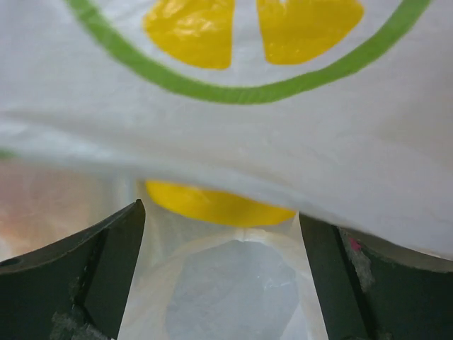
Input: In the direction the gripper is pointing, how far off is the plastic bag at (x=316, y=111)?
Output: 0.076 m.
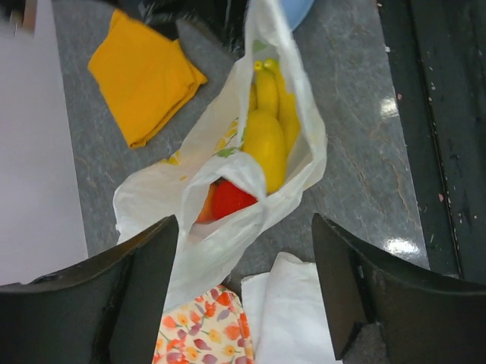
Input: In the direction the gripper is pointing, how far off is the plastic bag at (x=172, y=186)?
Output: 0.173 m.
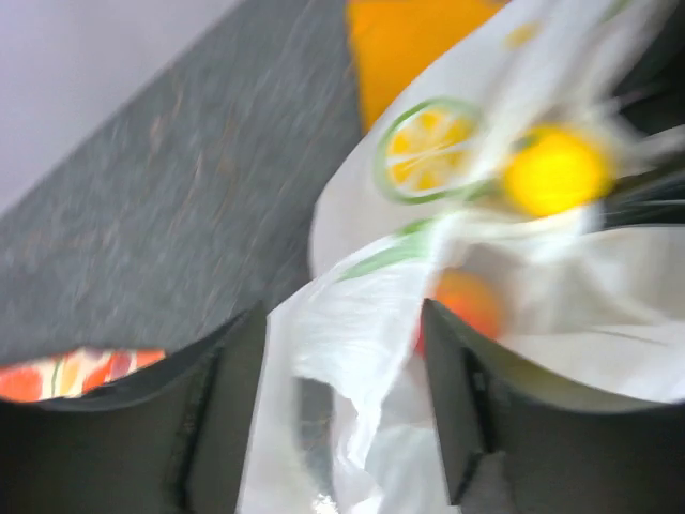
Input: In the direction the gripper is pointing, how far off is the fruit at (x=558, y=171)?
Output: 0.095 m.
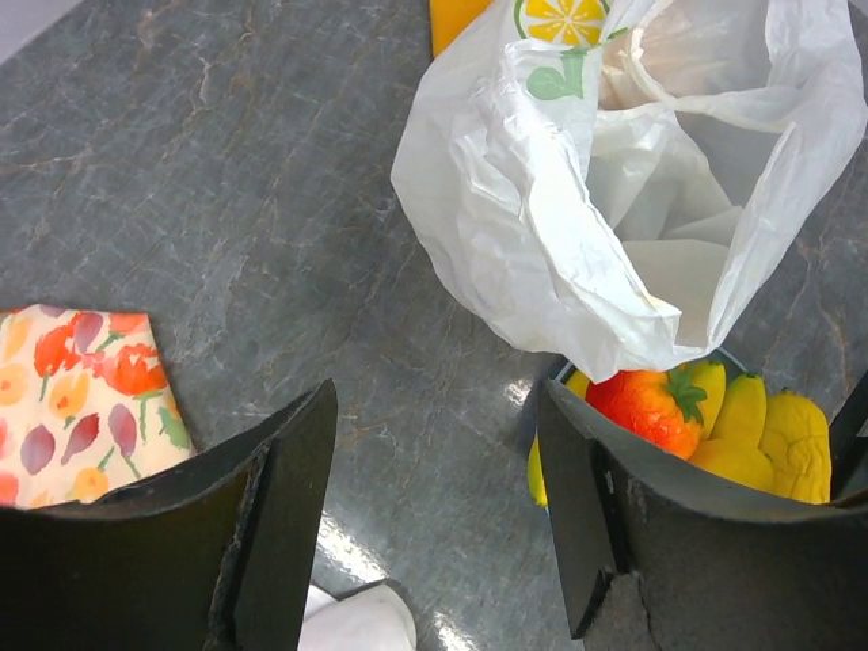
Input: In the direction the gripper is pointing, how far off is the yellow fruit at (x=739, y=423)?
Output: 0.098 m.
